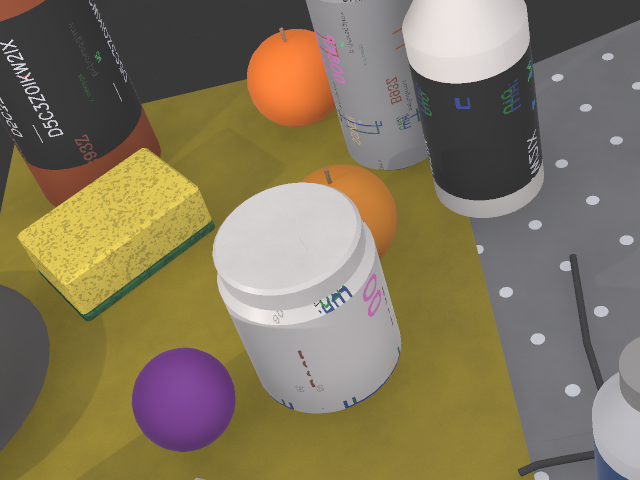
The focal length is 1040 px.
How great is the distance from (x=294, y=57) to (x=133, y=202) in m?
0.14

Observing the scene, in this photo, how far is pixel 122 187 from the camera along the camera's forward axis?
2.161 ft

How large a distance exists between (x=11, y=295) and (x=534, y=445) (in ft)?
1.07

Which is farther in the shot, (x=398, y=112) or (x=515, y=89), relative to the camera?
(x=398, y=112)

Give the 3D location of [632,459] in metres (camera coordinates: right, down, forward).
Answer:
(0.122, 0.086, 0.406)

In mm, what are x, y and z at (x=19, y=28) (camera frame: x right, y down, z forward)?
(-175, -123, 605)

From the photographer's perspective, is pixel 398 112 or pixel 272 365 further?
pixel 398 112

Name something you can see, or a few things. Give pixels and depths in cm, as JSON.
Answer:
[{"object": "jar", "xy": [308, 296], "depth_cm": 48.4}]

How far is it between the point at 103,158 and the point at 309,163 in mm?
135

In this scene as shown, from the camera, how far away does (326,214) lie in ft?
1.67

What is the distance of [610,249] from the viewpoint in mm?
585

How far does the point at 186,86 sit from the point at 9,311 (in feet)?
4.66

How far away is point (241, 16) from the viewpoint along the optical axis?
7.009 feet

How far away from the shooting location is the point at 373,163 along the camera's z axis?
66.1 cm

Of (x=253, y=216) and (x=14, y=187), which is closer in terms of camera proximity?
(x=253, y=216)

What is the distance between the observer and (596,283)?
22.49 inches

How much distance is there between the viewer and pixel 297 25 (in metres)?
2.07

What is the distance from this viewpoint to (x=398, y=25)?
588 mm
